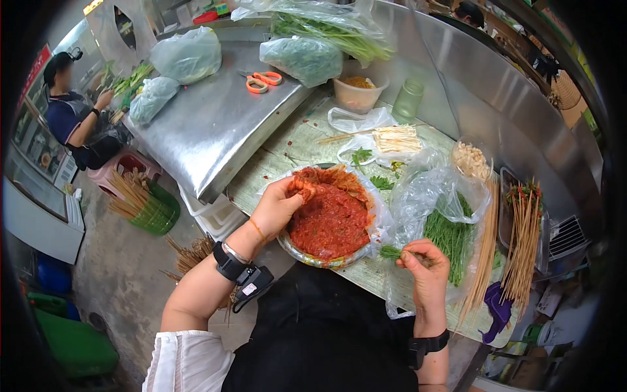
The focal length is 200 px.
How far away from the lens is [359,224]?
0.365 metres

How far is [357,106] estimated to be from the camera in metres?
0.518

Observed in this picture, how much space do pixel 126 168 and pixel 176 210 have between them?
3.257 ft

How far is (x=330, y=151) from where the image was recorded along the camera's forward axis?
52.0cm

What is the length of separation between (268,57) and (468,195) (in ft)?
1.964

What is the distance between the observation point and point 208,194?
0.370 m

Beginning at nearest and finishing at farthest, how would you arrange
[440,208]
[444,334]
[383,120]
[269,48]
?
[444,334] → [440,208] → [269,48] → [383,120]

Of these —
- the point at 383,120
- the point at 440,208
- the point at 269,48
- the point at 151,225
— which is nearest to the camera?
the point at 440,208

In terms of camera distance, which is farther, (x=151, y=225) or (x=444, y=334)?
(x=151, y=225)

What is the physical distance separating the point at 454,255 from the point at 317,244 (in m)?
0.331

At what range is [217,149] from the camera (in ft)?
1.270

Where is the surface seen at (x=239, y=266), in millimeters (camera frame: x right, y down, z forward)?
(-112, 112, 290)

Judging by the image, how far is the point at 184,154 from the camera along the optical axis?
1.275ft

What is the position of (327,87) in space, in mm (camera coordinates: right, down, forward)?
(61, -376, 623)

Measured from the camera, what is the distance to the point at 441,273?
0.798 ft

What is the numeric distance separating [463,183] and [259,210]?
0.433m

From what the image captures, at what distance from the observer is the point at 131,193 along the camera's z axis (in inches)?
27.18

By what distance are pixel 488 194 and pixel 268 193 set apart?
1.476 feet

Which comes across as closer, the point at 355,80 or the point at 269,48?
the point at 269,48

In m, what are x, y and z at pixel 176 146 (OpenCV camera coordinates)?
(-0.326, -0.121, 0.401)

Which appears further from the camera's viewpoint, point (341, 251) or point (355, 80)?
point (355, 80)

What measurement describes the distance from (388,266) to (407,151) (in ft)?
0.980

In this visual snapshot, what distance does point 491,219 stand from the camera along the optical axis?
16.22 inches
